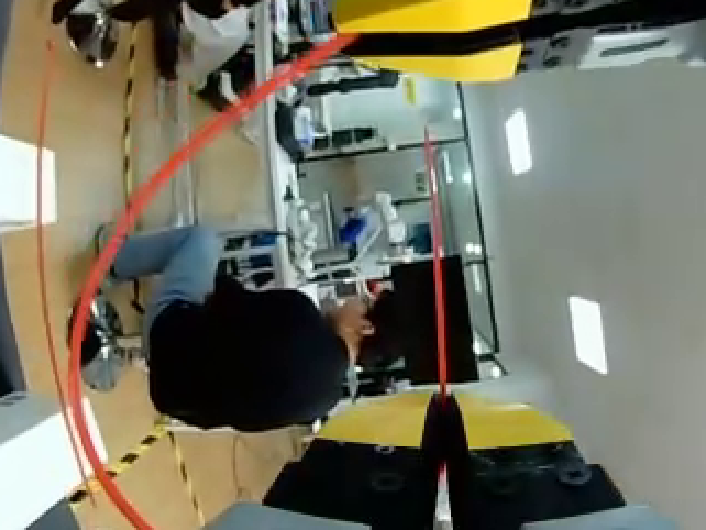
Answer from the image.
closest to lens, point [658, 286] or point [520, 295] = point [658, 286]
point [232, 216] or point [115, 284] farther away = point [232, 216]
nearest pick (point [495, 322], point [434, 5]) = point [434, 5]
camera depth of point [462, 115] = 5.5 metres
